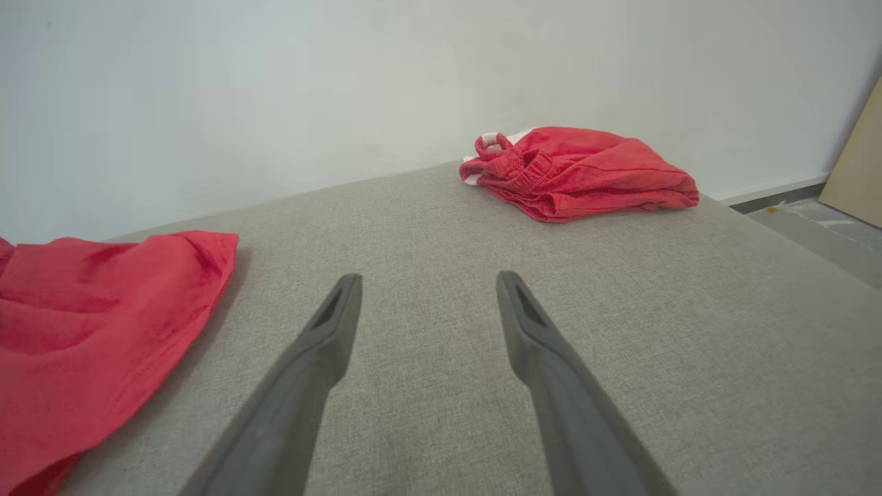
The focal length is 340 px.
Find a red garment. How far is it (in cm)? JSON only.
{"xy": [570, 174], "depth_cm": 26.5}
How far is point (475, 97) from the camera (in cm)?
55.2
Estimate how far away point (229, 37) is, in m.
0.444
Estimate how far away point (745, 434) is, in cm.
13.9
